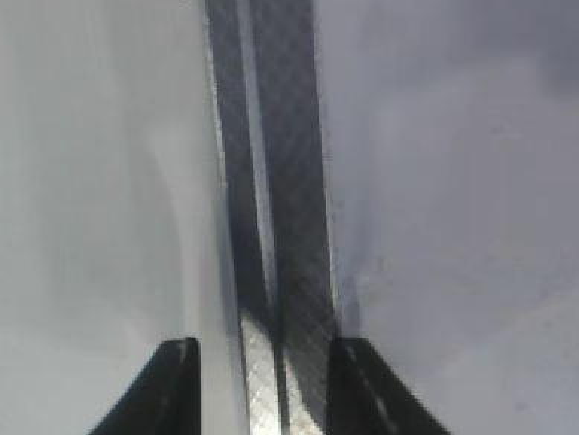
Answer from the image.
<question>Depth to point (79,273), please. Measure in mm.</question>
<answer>Close to 123 mm.</answer>
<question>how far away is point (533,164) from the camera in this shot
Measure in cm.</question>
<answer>Its depth is about 11 cm.</answer>
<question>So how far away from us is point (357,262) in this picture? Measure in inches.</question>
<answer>It's about 5 in away.</answer>
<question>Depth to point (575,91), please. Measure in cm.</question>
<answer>I'd estimate 11 cm.</answer>
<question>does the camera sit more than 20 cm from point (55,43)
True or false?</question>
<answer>False</answer>
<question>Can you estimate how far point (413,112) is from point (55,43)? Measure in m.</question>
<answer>About 0.06 m, straight-line.</answer>
